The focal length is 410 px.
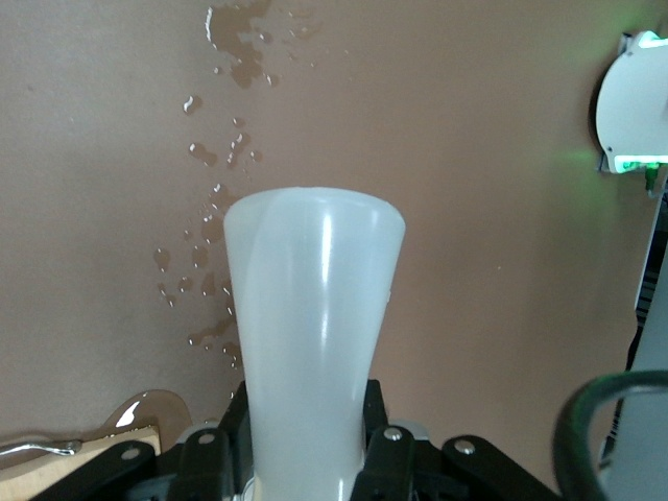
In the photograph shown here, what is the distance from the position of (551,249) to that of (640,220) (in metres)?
0.226

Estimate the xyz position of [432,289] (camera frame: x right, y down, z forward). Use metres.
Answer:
(0.120, 0.047, 0.502)

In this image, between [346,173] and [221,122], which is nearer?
[221,122]

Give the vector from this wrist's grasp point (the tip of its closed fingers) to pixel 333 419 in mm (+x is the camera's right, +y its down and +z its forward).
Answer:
(10, -9, -41)

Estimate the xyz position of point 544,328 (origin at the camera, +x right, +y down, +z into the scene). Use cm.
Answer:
(32.6, 11.9, 62.9)

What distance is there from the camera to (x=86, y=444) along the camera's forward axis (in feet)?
1.149

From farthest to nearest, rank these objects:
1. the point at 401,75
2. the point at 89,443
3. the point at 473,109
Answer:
the point at 473,109 → the point at 401,75 → the point at 89,443

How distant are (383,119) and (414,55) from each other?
0.073 meters

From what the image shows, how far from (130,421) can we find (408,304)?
0.316 m

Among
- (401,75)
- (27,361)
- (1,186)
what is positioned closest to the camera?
(1,186)

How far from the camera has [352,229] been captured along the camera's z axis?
0.126 meters

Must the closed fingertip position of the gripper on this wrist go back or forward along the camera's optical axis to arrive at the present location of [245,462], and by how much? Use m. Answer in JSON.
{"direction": "back", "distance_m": 0.034}

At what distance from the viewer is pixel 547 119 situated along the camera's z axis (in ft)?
1.712

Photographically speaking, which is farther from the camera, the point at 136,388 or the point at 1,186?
the point at 136,388

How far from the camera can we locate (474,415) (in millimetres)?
602

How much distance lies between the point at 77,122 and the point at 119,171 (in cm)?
4.4

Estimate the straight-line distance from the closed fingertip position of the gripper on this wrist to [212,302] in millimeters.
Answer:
240

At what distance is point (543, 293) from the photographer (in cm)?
60.7

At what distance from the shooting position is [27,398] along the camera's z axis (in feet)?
1.073

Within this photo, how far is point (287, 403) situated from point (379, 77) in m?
0.360

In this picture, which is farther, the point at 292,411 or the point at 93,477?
the point at 292,411

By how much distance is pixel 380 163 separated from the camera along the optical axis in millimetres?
425

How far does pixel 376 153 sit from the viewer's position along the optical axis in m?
0.420

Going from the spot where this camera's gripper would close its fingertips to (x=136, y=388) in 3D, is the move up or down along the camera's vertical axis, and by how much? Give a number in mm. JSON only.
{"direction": "down", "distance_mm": 65}

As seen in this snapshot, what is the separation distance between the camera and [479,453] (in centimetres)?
10.4

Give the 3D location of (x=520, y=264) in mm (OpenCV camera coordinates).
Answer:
(259, 18, 567)
